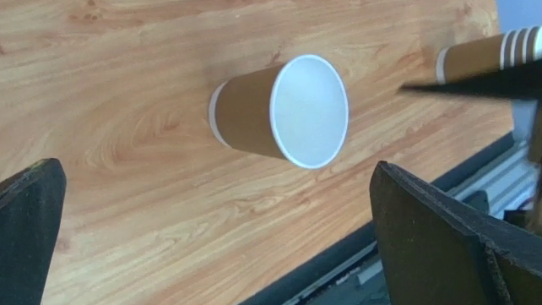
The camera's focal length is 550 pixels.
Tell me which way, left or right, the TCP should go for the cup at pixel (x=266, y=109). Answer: right
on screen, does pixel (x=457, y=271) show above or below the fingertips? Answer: below
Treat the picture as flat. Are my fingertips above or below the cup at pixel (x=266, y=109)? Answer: below
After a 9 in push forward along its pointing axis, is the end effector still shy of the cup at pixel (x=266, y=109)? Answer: no
